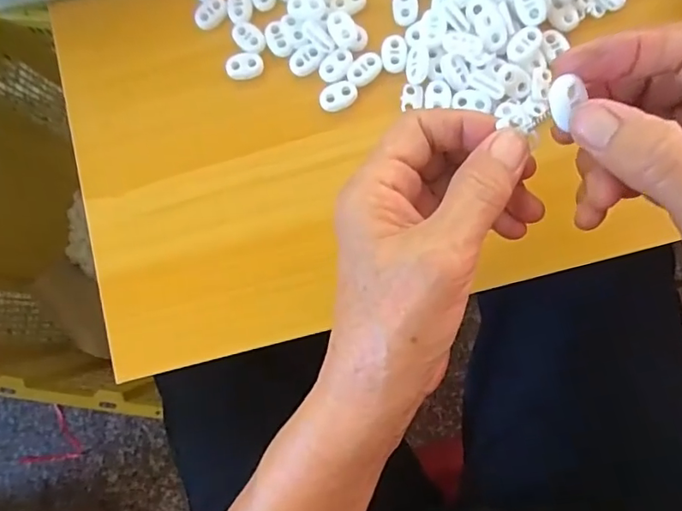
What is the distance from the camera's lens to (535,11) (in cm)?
29.5

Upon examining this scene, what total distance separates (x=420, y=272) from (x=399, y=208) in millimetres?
31

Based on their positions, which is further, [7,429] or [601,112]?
[7,429]

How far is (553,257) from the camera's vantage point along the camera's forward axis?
0.253 meters

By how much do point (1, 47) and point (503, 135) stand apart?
0.717m

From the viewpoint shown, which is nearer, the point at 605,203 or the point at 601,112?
the point at 601,112

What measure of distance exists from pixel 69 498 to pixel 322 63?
0.815 metres

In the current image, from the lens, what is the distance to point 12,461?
833mm

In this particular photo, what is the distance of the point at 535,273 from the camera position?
0.256 metres

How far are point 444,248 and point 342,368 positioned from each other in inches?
2.49

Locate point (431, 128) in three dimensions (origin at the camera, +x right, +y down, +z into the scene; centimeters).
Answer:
(3.8, -5.3, 21.8)

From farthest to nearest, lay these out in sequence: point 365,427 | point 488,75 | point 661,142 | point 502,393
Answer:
point 502,393 → point 488,75 → point 365,427 → point 661,142

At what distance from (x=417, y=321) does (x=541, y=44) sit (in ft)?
0.656

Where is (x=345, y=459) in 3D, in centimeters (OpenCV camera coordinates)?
(0.2, 8.1, 20.6)

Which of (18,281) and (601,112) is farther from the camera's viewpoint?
(18,281)

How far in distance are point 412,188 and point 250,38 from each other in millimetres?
168

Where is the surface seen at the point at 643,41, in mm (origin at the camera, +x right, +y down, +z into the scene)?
(109, -77, 188)

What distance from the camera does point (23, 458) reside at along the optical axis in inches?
32.80

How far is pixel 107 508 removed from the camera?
811 mm

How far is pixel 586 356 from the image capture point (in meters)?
0.352

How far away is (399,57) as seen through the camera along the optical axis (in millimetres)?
310

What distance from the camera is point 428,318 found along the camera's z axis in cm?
19.2

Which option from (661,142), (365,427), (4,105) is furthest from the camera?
(4,105)
